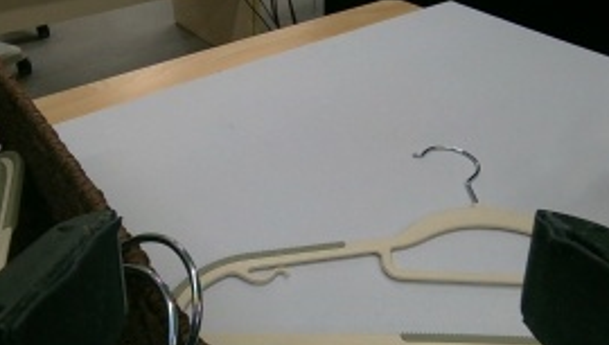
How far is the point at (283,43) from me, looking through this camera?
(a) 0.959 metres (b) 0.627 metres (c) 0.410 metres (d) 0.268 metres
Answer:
b
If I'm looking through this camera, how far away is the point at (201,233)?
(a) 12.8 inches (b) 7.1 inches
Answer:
a
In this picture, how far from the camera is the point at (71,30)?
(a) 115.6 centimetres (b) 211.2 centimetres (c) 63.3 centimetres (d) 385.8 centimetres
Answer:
b
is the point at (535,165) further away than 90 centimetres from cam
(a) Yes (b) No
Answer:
b
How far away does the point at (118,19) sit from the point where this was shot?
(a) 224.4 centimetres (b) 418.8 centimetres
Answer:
a
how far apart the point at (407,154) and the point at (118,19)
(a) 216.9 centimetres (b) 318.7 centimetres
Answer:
a
